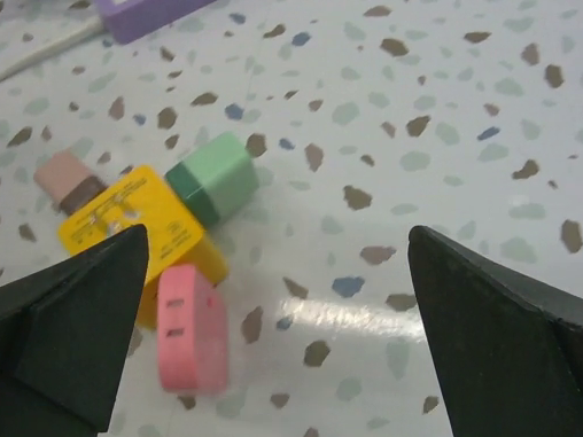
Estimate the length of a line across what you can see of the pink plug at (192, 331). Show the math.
Real size: about 5.4 cm
Edges: (192, 265), (192, 391)
Size in the image = 391 - 265 = 126 px
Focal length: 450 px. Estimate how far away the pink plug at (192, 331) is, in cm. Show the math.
Depth = focal length * real size / size in the image = 450 * 5.4 / 126 = 19.3 cm
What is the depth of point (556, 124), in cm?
29.8
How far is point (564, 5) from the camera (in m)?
0.34
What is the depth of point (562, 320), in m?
0.07
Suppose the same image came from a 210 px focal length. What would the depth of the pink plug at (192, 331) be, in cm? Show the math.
Depth = focal length * real size / size in the image = 210 * 5.4 / 126 = 9.0 cm
